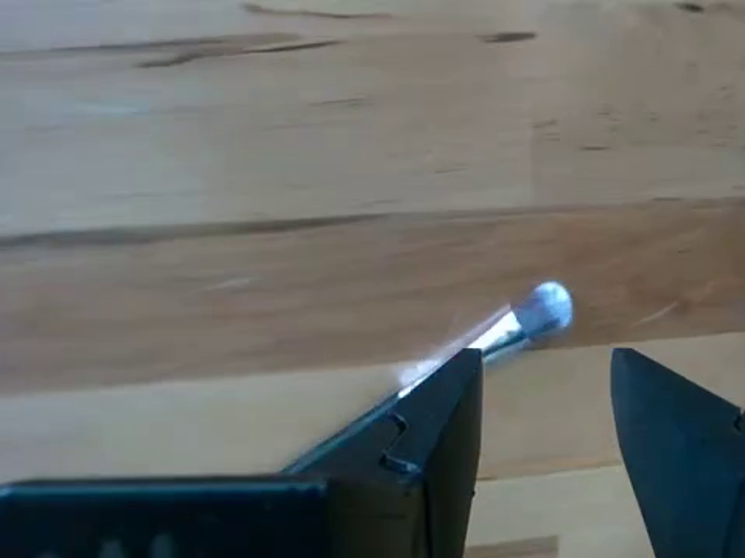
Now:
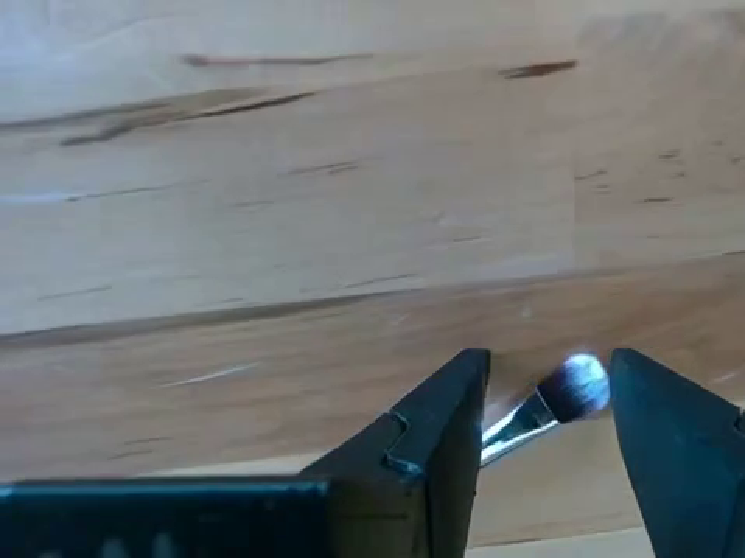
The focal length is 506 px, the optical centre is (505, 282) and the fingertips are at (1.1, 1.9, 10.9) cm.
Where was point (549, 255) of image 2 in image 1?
[512, 191]
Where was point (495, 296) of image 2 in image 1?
[468, 224]
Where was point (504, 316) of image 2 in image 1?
[477, 243]
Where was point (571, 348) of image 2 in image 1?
[535, 276]
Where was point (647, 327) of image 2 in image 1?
[593, 262]
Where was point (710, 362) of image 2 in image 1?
[642, 299]
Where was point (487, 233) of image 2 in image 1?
[462, 168]
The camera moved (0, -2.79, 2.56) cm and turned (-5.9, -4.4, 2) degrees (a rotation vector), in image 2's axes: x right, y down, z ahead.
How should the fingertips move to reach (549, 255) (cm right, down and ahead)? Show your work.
Match in image 1: (512, 191)
Lens distortion: small
With the camera's turn undone = (512, 191) rotated by (5.9, 4.4, -2) degrees = (547, 135)
Shift in y = 135 - 255 = -120 px
Pixels from centre = 135 - 282 = -147 px
Depth = (focal length * move down - pixels from centre * move ahead) / shift = (506 * (-2.79) - (-147) * 2.56) / (-120) = (-1411.74 - (-376.32)) / (-120) = -1035.42 / (-120) = 8.6 cm
Right of the camera = (x - centre x) * depth / focal length = (549 - 505) * 8.6 / 506 = 0.7 cm
Down from the camera = (y - centre y) * depth / focal length = (255 - 282) * 8.6 / 506 = -0.5 cm
From the fingertips = (right, down, depth) - fingertips = (0.7, -0.5, 8.6) - (1.1, 1.9, 10.9) = (-0.4, -2.4, -2.3) cm
If I closed now, would that point be between the fingertips? no
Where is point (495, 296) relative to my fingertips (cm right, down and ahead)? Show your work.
Match in image 1: (468, 224)
Lens distortion: small
With the camera's turn undone = (468, 224) rotated by (5.9, 4.4, -2) degrees = (504, 171)
Shift in y = 171 - 296 = -125 px
Pixels from centre = 171 - 282 = -111 px
Depth = (focal length * move down - pixels from centre * move ahead) / shift = (506 * (-2.79) - (-111) * 2.56) / (-125) = (-1411.74 - (-284.16)) / (-125) = -1127.58 / (-125) = 9.0 cm
Right of the camera = (x - centre x) * depth / focal length = (495 - 505) * 9.0 / 506 = -0.2 cm
Down from the camera = (y - centre y) * depth / focal length = (296 - 282) * 9.0 / 506 = 0.2 cm
From the fingertips = (right, down, depth) - fingertips = (-0.2, 0.2, 9.0) - (1.1, 1.9, 10.9) = (-1.3, -1.7, -1.9) cm
If I closed now, would that point be between the fingertips? no
